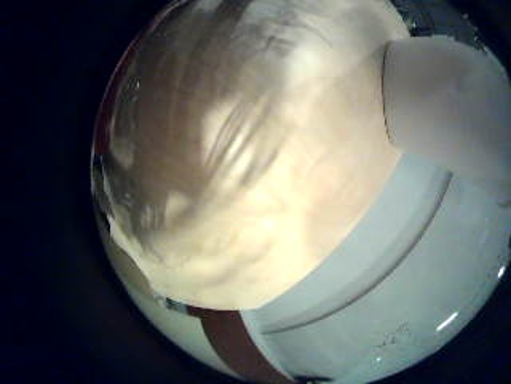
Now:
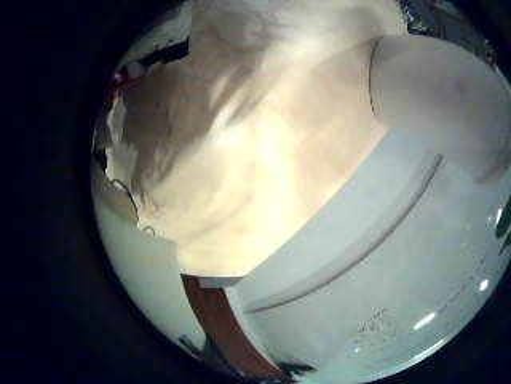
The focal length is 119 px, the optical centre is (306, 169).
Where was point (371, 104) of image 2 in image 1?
[385, 126]
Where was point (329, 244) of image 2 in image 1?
[343, 269]
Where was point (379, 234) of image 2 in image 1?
[395, 256]
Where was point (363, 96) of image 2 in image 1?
[376, 117]
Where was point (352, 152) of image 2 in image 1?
[365, 187]
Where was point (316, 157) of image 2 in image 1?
[323, 204]
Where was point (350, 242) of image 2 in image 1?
[365, 267]
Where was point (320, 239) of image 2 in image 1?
[332, 265]
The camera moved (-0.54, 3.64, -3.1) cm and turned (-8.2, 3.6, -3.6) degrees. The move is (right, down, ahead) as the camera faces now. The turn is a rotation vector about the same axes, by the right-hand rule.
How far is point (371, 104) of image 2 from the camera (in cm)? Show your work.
Match in image 1: (385, 126)
Lens distortion: too large to triangulate
Depth by eye ≈ 16.1 cm
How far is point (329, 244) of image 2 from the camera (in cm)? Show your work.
Match in image 1: (343, 269)
Lens distortion: too large to triangulate
Depth by eye ≈ 60.8 cm
